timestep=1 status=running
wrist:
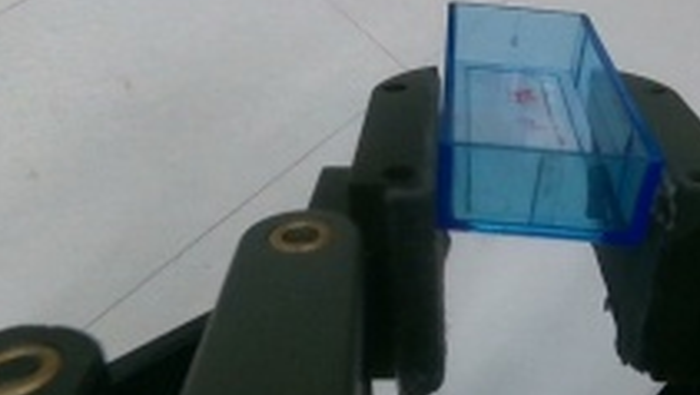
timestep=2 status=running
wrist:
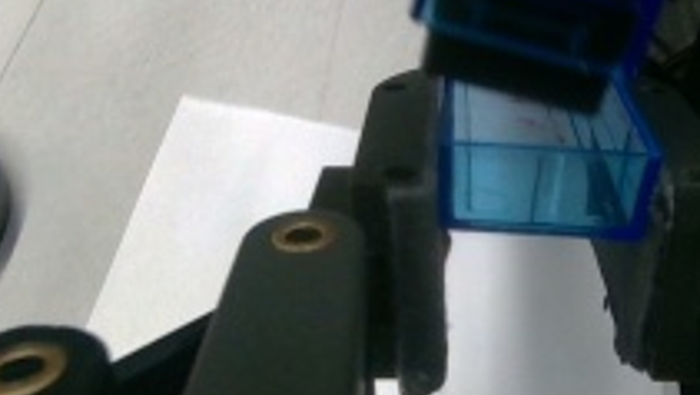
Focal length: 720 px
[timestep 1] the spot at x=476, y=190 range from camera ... 9.0 centimetres
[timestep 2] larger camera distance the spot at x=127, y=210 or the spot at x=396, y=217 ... the spot at x=127, y=210
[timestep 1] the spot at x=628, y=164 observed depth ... 8.7 centimetres
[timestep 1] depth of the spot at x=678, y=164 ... 8.5 centimetres
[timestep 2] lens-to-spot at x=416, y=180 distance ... 8.3 centimetres
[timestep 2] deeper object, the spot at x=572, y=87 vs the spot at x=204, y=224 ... the spot at x=204, y=224
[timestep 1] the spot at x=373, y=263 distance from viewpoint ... 8.8 centimetres
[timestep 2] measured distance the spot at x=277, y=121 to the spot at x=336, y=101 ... 2.0 centimetres
